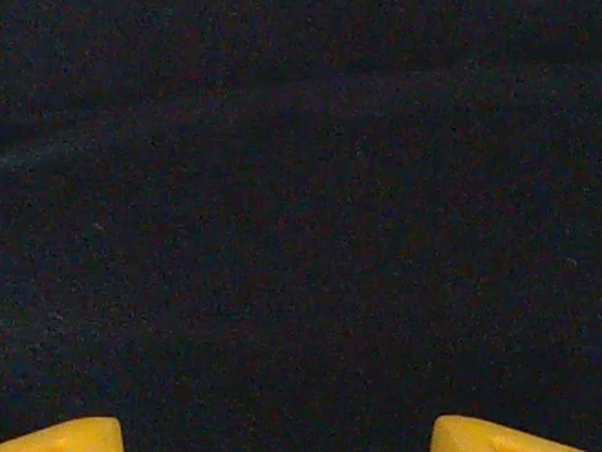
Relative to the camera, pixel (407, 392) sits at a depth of 5 inches.
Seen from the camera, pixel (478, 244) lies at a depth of 4 inches.
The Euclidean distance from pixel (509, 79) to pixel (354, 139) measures 1 inch.
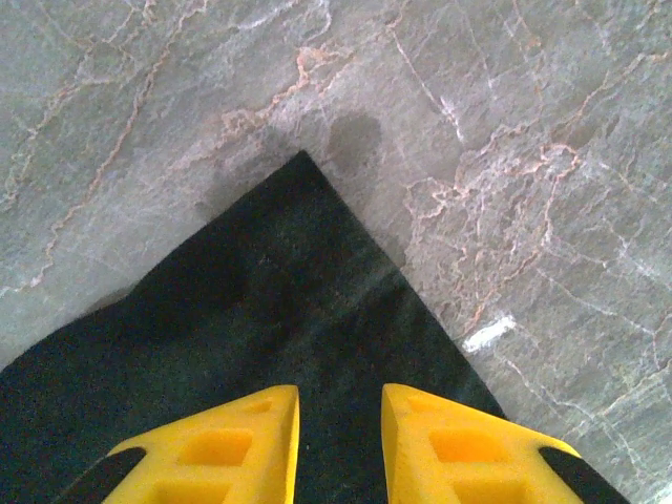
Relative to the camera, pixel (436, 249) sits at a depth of 4 inches.
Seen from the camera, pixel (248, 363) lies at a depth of 4 inches.
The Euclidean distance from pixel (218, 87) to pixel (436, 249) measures 3 inches.
